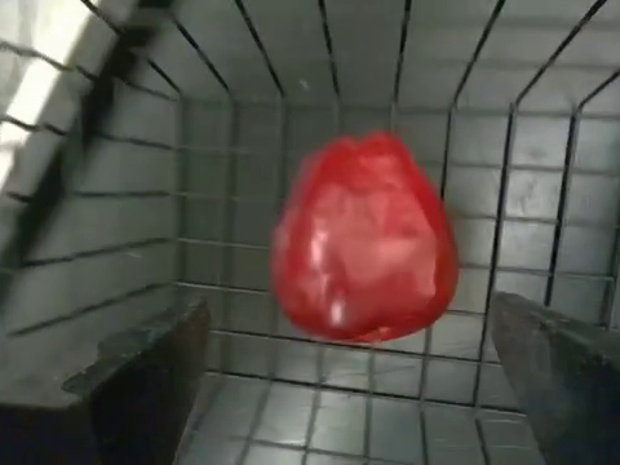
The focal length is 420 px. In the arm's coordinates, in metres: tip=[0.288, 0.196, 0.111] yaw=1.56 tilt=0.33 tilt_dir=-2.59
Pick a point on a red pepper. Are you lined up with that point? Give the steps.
Red pepper: at (364, 253)
Where the gripper would land: (363, 283)
Gap right in the image: about 0.000 m
Gap up in the image: about 0.011 m
Image right, in the arm's axes = (cos(yaw), sin(yaw)) = (cos(1.56), sin(1.56)) = (0.011, 1.000)
Image up, in the arm's axes = (-sin(yaw), cos(yaw)) = (-1.000, 0.011)
Move = gap right * image right + gap up * image up = 0.000 * (0.011, 1.000) + 0.011 * (-1.000, 0.011) = (-0.011, 0.000) m
Target = tip + move = (0.288, 0.196) + (-0.011, 0.000) = (0.277, 0.196) m
Length of the move = sqrt((-0.011)^2 + 0.000^2) = 0.011 m
Lined up (within 0.02 m)? 0.011 < 0.02, so yes
